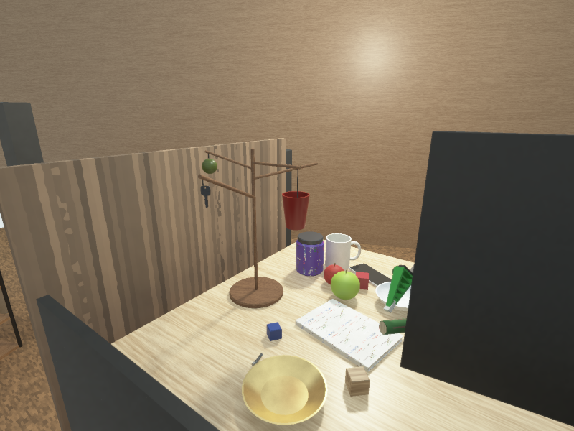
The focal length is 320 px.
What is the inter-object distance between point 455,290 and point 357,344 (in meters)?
0.361

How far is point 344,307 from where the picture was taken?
84.8 centimetres

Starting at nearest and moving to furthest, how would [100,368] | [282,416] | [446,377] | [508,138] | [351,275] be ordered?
[508,138] < [446,377] < [100,368] < [282,416] < [351,275]

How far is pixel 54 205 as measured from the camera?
69.8 cm

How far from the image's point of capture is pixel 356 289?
876mm

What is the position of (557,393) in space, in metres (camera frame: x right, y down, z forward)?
(0.326, 0.214, 0.389)

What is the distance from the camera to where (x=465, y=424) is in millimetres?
546

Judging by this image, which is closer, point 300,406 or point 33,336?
point 300,406

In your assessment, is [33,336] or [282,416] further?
[33,336]

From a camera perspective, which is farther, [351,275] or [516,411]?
[351,275]

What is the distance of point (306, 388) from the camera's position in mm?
611

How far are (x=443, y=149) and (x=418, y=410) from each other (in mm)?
466

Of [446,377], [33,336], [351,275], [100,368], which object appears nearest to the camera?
[446,377]

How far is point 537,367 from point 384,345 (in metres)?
0.347

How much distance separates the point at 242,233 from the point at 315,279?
0.350 m

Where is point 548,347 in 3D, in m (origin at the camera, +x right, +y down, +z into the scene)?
(0.308, 0.155, 0.380)

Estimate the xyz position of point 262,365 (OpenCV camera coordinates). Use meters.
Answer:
(-0.049, 0.299, 0.645)

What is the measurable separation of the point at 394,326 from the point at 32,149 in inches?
76.25

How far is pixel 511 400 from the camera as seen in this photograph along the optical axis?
0.417m

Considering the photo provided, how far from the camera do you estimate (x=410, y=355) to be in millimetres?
468

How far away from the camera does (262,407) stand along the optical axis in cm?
56.7

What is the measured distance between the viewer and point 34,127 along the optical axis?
5.383 ft

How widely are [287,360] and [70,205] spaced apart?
583 millimetres
